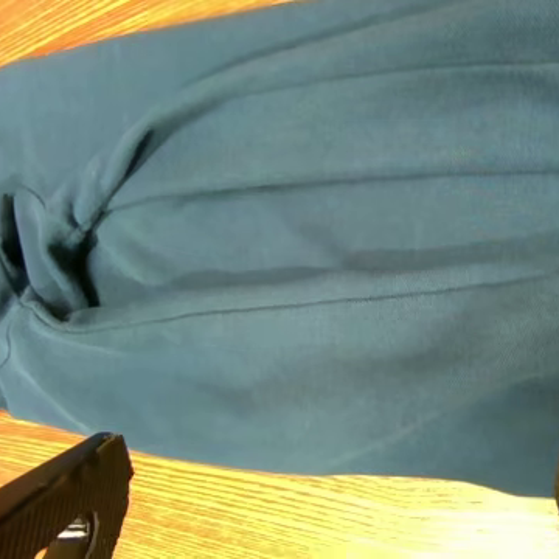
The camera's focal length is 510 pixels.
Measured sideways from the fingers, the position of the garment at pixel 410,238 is 3.2 cm right.
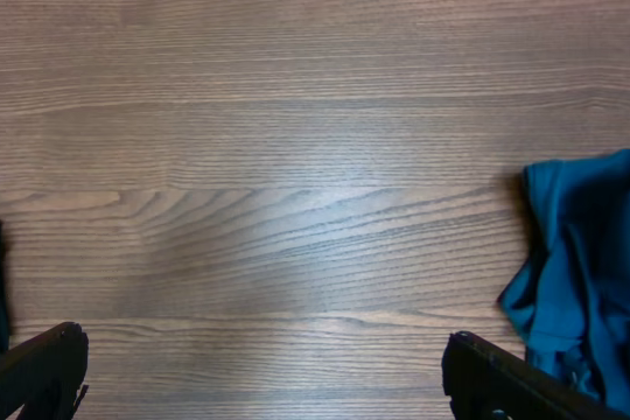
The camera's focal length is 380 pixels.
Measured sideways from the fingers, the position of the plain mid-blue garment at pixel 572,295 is 27.8 cm right.
